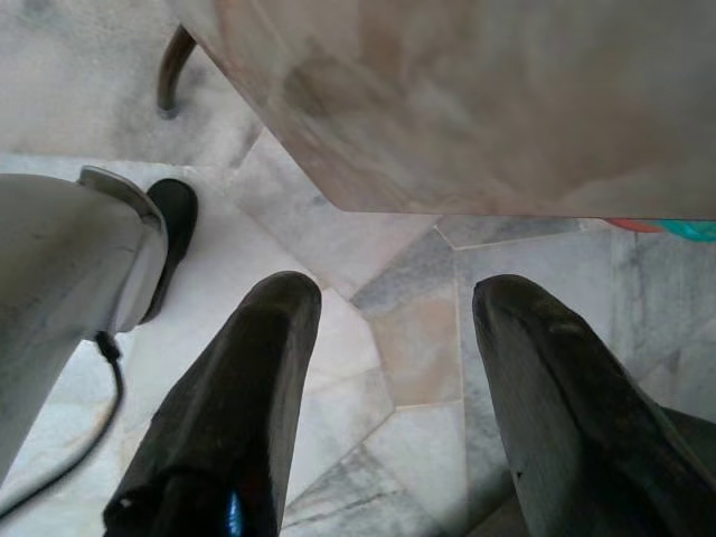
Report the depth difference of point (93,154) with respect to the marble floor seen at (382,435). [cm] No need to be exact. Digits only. -17
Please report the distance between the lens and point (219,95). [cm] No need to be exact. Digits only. 56
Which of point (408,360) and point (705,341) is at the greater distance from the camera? point (705,341)
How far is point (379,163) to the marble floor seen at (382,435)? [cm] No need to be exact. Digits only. 60
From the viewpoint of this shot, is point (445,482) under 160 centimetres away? yes
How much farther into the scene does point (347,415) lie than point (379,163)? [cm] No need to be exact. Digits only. 48
